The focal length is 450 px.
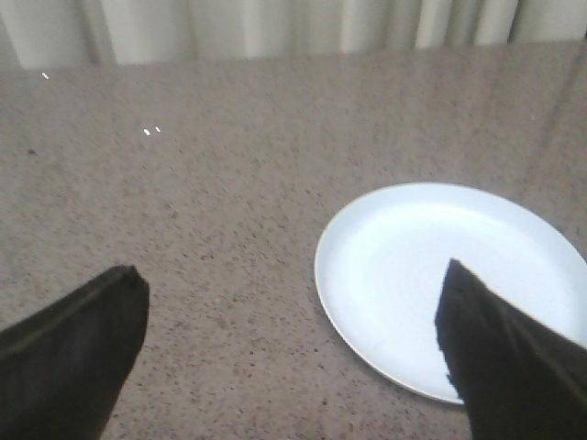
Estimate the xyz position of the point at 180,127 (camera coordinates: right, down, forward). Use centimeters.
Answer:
(-12.5, -7.9, 49.3)

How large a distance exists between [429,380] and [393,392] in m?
0.023

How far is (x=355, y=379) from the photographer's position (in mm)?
275

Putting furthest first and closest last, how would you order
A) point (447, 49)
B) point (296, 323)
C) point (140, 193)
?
point (447, 49)
point (140, 193)
point (296, 323)

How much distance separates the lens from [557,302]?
0.308 meters

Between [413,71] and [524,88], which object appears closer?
[524,88]

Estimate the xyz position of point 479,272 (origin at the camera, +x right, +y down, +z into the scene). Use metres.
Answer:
(0.136, 0.054, 0.332)

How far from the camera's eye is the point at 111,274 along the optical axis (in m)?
0.095

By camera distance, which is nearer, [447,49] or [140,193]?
[140,193]

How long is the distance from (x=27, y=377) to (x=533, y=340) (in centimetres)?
8.0

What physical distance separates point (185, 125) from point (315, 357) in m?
0.309

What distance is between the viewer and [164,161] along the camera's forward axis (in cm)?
44.7

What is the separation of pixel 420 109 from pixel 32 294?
0.415 m

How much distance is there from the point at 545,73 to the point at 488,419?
588mm

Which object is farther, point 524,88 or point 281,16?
point 281,16

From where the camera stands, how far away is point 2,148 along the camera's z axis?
472 millimetres

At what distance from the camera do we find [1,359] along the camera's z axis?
0.064m

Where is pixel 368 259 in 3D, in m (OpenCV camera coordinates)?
(0.057, 0.046, 0.344)

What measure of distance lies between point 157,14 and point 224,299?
43.1 cm

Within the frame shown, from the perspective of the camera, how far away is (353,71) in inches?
23.13

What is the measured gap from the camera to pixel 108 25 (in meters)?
0.599

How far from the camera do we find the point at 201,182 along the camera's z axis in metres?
0.421

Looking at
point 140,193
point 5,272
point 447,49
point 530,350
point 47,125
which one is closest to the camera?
point 530,350
